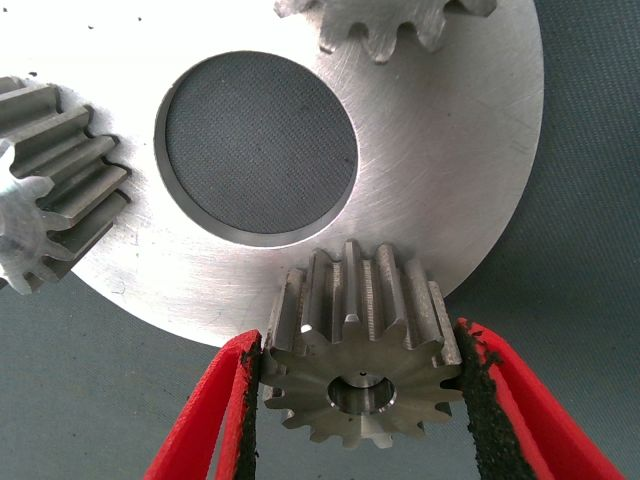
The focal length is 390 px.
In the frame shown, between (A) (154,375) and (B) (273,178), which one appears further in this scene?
(A) (154,375)

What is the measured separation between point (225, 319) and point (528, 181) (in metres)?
0.098

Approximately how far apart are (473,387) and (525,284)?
2.19 inches

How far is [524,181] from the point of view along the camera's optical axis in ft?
0.323

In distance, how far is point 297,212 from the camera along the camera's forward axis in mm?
108

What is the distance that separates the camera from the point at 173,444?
61 mm

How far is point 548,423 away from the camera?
62mm

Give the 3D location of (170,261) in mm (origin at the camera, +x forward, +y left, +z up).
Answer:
(111, 45, -8)

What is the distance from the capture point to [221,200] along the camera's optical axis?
0.107 metres

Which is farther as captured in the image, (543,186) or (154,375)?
(154,375)

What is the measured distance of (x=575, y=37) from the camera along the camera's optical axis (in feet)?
0.286

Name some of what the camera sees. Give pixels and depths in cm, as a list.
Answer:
- larger gear [360,346]: 8.1 cm

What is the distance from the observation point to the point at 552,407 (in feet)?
0.207

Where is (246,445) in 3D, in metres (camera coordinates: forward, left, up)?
(0.068, 0.014, -0.038)

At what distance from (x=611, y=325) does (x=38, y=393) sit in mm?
217

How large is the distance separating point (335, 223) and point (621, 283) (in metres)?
0.095

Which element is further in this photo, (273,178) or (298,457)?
(298,457)

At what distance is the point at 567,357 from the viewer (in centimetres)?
13.7
